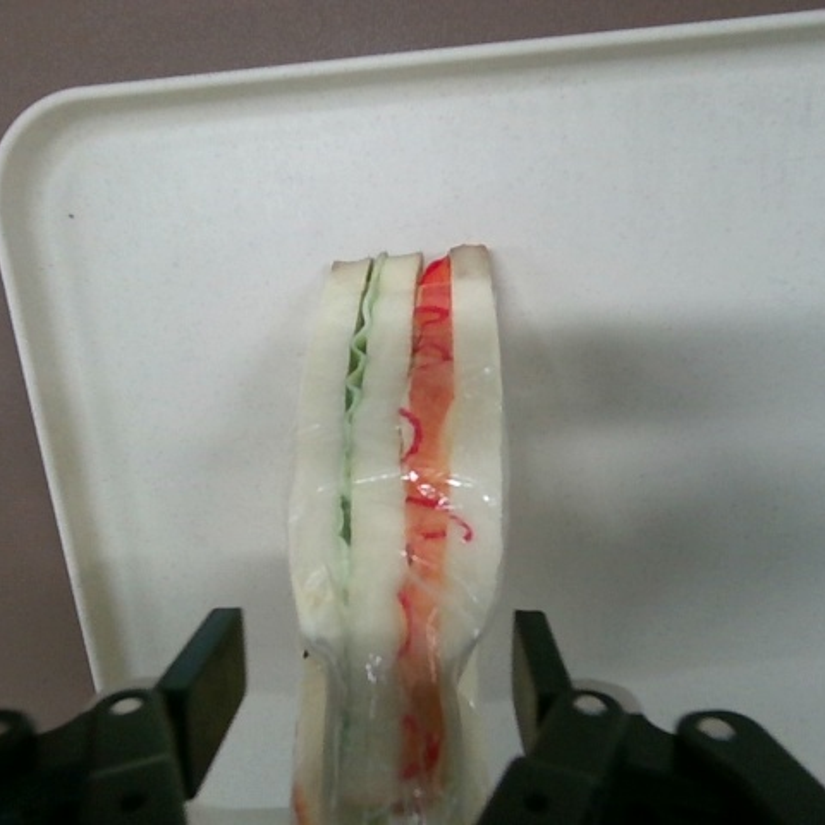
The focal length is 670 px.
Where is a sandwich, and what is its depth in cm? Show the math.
Pixel: (403, 514)
Endpoints: (287, 535), (502, 535)
Size in pixels = 502 - 287 = 215 px
True size ≈ 4.7 cm
Distance = focal length · true size / size in pixels = 670 · 4.7 / 215 = 14.6 cm
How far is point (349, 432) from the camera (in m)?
0.15
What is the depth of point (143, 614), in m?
0.23
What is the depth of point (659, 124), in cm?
18.4
